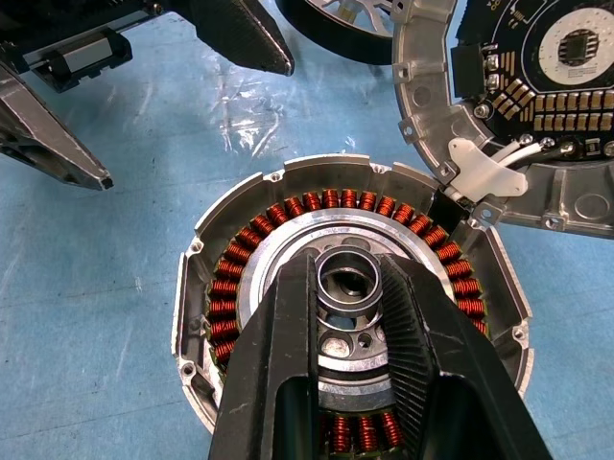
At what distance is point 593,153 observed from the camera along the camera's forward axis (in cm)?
9.5

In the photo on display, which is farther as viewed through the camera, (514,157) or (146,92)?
(146,92)

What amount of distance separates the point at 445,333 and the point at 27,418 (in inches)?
4.97

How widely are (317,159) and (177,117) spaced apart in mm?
102

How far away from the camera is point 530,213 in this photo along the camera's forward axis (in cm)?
10.6

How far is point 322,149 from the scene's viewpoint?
182 mm

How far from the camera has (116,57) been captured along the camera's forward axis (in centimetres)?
15.6

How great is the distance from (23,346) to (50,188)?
0.226 ft

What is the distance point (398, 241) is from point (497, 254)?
30 millimetres

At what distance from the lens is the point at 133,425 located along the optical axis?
11.6 centimetres

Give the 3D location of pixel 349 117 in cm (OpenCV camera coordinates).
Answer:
(2.5, -5.8, 19.5)

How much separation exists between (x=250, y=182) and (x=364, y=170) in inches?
1.44

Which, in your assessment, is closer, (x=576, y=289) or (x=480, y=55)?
(x=480, y=55)

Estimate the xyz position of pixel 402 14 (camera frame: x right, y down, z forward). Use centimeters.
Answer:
(2.9, -6.1, 10.7)

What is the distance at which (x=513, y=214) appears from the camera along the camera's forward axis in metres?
0.109

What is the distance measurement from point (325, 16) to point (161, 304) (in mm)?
158

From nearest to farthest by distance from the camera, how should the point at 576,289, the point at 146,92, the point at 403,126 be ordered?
1. the point at 403,126
2. the point at 576,289
3. the point at 146,92

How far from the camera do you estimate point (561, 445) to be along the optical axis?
0.389ft

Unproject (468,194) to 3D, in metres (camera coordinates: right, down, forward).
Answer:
(0.050, -0.011, 0.112)

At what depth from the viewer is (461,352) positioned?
6.4 centimetres

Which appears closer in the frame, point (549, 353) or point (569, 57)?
point (569, 57)

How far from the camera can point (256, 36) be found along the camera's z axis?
131mm

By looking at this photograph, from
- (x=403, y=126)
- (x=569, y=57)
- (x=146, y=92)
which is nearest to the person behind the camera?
(x=569, y=57)
